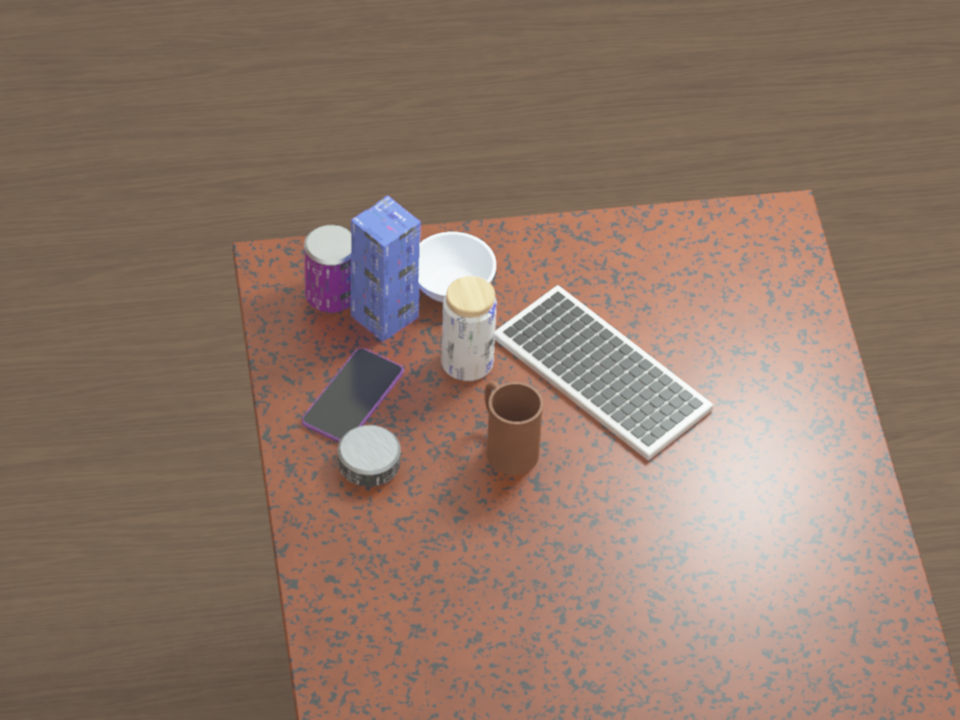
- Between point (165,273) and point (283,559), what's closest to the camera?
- Point (283,559).
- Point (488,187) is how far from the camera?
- It's about 5.76 m away.
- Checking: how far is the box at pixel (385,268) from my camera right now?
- Estimated at 4.32 m.
